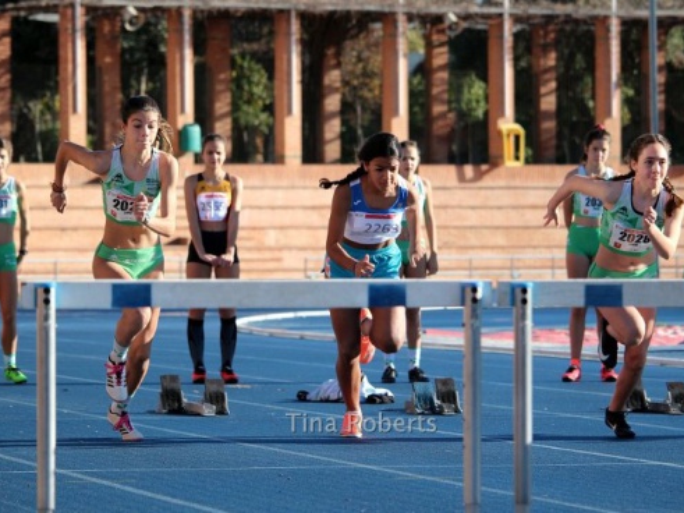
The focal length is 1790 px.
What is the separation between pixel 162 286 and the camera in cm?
723

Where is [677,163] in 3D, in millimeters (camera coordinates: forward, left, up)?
(53343, -9998, 2759)

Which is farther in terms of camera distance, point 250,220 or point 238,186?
point 250,220

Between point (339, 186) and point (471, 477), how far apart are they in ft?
12.3

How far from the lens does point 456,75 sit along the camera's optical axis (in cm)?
5628

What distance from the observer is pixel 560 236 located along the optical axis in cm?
4838

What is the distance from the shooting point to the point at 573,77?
61332mm

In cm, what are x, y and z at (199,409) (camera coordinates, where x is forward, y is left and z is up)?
(1260, 100, -107)

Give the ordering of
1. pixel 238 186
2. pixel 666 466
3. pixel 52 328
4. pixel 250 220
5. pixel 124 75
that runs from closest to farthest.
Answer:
1. pixel 52 328
2. pixel 666 466
3. pixel 238 186
4. pixel 250 220
5. pixel 124 75

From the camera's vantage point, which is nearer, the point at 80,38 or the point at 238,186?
the point at 238,186

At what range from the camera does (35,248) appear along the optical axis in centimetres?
4382

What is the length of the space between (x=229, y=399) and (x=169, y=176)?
343 cm

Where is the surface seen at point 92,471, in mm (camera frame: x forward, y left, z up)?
(9451, 1311, -1132)

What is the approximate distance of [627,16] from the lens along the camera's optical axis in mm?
50643

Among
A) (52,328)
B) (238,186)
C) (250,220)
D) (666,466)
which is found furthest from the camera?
(250,220)

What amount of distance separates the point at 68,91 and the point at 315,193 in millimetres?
6897

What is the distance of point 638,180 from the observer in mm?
10983

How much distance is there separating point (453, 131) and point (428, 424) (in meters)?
42.3

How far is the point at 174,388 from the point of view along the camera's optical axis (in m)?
12.7

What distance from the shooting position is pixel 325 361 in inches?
752

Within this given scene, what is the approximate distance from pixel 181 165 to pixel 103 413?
34.5 metres

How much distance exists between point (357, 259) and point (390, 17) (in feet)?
128

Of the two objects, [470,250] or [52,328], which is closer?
[52,328]
